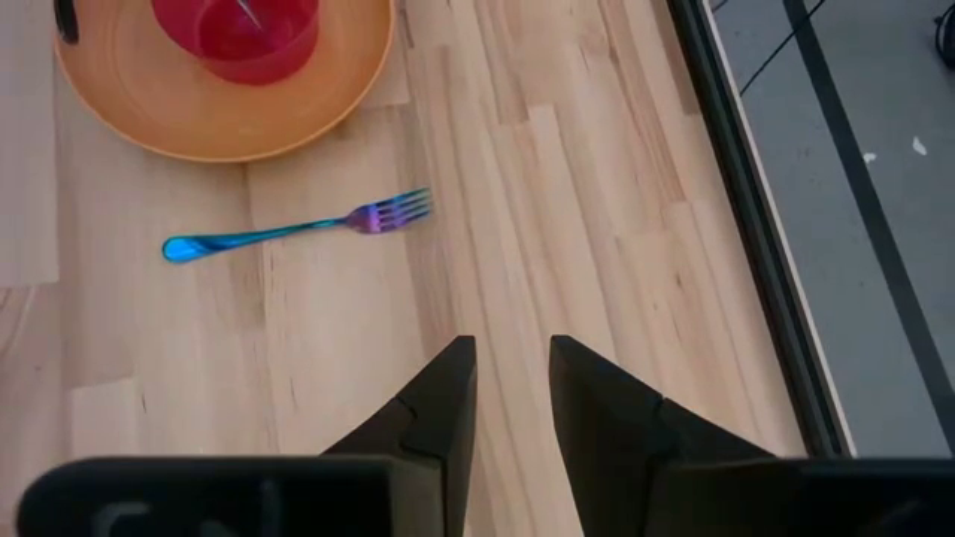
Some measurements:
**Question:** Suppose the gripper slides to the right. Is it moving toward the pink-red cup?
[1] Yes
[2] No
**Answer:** 2

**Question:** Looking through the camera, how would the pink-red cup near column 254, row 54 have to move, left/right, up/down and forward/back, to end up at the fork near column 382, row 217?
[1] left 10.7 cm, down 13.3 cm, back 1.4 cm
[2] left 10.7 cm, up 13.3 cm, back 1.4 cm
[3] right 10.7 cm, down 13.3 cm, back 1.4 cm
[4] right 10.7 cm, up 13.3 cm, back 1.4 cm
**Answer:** 3

